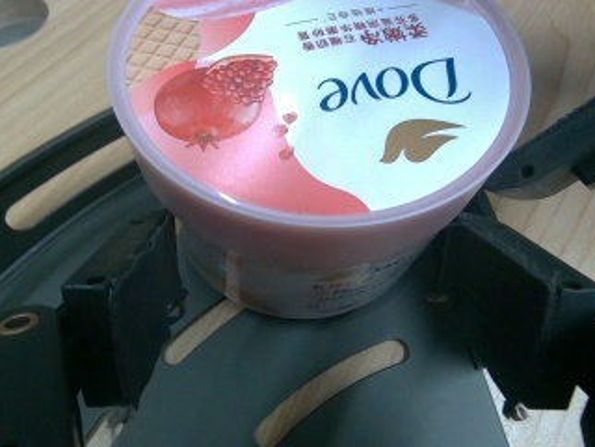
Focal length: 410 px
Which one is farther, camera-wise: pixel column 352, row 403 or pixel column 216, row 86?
Pixel column 352, row 403.
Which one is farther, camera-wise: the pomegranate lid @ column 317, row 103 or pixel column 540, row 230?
Pixel column 540, row 230.
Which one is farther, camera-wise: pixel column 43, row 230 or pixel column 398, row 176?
Pixel column 43, row 230.
